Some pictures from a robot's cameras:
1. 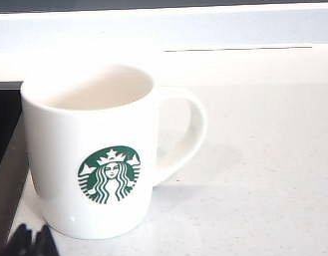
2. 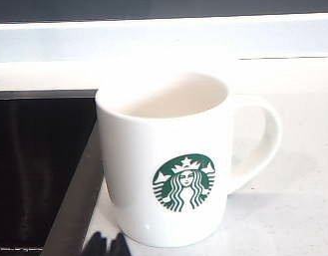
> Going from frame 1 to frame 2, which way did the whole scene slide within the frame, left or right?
right
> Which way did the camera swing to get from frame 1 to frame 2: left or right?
left
